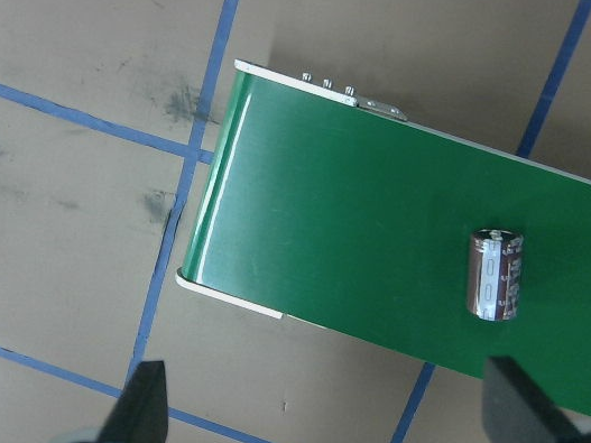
Query: Camera-to-capacitor at x=495, y=252 range in cm? Just the number.
Result: 32.1
Query: What is the length of the capacitor at x=495, y=252 at its widest or tallest, whichever is longer in cm? Just the number.
Result: 5.8
